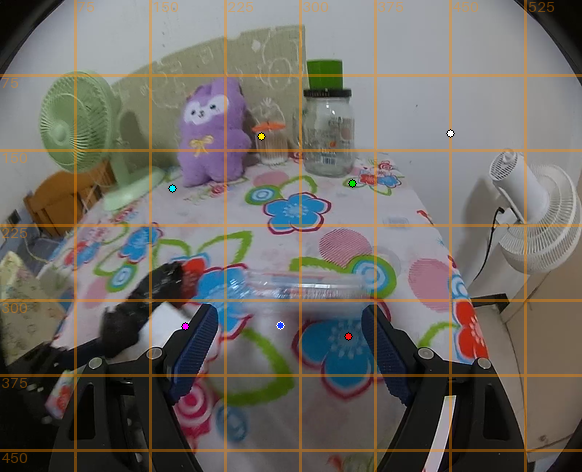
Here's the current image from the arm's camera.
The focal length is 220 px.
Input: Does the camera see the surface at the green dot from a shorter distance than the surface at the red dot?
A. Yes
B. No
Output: B
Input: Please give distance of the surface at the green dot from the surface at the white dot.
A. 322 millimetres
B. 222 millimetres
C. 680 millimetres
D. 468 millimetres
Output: A
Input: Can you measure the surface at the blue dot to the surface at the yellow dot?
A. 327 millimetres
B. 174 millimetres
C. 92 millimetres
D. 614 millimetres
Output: A
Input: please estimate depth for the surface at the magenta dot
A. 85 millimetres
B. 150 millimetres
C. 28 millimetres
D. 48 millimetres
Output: B
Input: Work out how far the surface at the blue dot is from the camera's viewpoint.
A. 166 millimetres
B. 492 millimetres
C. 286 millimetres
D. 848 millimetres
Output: A
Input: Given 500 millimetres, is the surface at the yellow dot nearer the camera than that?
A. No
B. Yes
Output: B
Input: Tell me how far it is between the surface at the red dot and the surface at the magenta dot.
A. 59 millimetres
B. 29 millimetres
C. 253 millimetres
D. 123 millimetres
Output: D
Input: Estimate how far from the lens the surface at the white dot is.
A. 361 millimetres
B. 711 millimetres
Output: A
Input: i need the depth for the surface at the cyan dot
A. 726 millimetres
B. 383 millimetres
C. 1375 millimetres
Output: B
